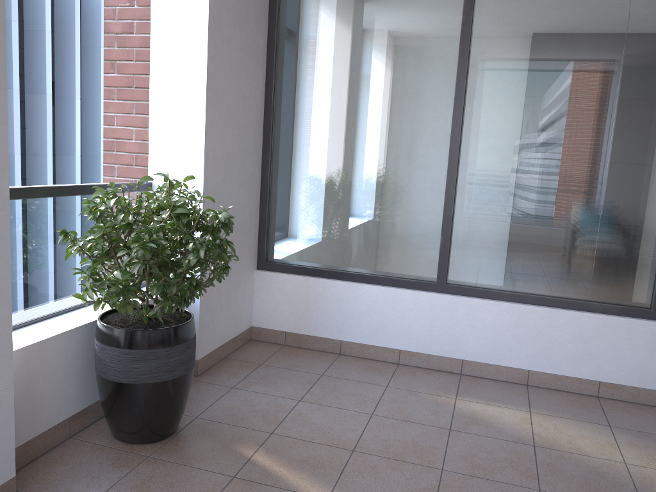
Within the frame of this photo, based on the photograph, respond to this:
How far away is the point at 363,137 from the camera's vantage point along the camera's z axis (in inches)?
144

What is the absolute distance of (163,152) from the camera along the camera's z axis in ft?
10.4

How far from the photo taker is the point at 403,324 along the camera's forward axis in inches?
145

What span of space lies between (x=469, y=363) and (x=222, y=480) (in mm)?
1864

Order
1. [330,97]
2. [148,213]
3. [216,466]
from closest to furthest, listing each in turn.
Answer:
[216,466], [148,213], [330,97]

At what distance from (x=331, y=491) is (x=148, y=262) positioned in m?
1.17

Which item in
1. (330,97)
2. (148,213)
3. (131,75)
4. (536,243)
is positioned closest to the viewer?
(148,213)

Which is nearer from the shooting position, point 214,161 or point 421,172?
point 214,161

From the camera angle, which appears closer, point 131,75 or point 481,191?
point 131,75

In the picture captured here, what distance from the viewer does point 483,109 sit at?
342 cm

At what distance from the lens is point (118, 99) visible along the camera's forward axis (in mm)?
3213

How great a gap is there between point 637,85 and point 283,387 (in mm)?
2613

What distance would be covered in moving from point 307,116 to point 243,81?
501 mm

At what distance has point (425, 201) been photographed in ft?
11.8

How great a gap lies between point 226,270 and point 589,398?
2301mm

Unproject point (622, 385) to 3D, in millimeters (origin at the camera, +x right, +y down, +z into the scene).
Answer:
(1731, 819, 3340)

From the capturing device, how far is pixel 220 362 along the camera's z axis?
11.6 feet

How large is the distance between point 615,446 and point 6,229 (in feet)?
9.29

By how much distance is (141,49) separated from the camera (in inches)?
123

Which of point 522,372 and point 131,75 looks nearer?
point 131,75

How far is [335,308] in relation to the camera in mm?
3797

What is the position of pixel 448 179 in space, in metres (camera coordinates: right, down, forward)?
(0.75, -0.41, 3.51)

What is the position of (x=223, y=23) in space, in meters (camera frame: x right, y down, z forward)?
(-0.58, -1.23, 3.15)
